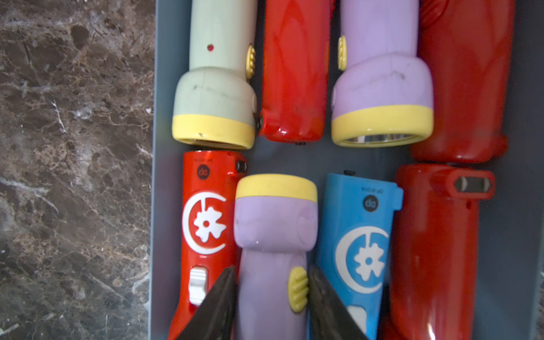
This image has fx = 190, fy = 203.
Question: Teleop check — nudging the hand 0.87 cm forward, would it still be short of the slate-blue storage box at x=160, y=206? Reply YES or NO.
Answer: YES.

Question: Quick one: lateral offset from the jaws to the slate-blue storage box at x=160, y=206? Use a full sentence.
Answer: For the fingers to line up with the slate-blue storage box at x=160, y=206, the hand should shift 6.1 cm to the left.

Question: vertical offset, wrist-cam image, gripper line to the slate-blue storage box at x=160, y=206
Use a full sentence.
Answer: Aligning the fingers with the slate-blue storage box at x=160, y=206, as seen in the wrist camera, takes a vertical move of 2.4 cm up.

